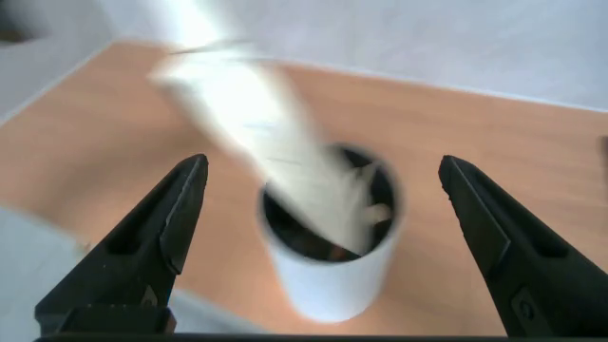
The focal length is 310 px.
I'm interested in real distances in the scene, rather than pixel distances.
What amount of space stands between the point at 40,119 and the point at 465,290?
108.8 cm

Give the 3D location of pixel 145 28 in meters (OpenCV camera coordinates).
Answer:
(-0.466, -0.422, 0.925)

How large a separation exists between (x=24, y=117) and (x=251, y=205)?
28.44 inches

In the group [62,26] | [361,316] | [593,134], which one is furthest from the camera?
[62,26]

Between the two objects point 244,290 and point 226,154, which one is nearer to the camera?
point 244,290

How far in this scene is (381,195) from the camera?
34.4 cm

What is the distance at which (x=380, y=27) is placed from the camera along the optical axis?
2.110ft

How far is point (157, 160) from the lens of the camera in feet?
2.252

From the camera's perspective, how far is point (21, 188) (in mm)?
698

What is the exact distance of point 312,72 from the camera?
80.4cm

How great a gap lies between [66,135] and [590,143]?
117.1cm

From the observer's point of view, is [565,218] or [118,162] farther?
[118,162]

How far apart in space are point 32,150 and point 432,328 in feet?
3.188

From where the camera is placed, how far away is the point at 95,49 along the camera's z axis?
36.76 inches

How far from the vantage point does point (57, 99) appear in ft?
2.880

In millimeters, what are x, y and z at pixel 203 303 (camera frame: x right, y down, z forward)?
(-147, 202, 466)

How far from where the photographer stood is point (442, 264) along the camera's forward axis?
0.456 m

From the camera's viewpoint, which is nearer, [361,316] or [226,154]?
[361,316]

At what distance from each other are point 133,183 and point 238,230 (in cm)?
27.8

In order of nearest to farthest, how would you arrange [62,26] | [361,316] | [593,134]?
[361,316], [593,134], [62,26]

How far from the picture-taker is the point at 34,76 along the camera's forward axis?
0.817 m

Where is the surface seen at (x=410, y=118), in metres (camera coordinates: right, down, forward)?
(0.235, -0.110, 0.664)

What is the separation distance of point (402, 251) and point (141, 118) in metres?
0.708
